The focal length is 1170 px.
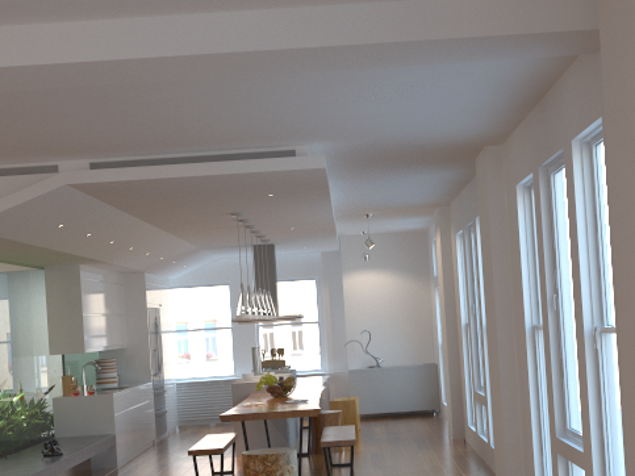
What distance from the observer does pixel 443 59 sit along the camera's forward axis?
5396mm

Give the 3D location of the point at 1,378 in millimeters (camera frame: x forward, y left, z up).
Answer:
(11180, 3013, -1342)

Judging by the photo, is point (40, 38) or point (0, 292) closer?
point (40, 38)

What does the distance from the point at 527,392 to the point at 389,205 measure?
202 inches

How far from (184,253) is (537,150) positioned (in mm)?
8521

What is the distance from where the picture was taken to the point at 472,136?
8294mm

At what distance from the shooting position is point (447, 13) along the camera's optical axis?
5.00m

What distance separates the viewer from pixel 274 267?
15382mm

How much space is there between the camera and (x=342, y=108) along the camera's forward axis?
273 inches

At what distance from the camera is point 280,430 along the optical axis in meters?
13.0

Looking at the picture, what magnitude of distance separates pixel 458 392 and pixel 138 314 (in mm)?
4549

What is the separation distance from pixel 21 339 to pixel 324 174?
4.87 m

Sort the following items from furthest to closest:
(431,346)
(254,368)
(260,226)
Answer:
(431,346) → (254,368) → (260,226)

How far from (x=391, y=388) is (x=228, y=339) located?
110 inches

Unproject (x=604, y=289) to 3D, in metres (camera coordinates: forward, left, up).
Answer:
(6.06, -1.50, -0.27)

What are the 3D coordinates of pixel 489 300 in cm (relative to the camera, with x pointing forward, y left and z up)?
(911, -135, -49)

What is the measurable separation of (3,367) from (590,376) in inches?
270

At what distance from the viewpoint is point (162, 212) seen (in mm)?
10469

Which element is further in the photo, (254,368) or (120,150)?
(254,368)

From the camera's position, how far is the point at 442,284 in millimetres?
13637

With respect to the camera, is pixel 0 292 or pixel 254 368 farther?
pixel 254 368

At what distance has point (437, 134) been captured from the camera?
8137 mm

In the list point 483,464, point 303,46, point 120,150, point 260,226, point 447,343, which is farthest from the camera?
point 447,343
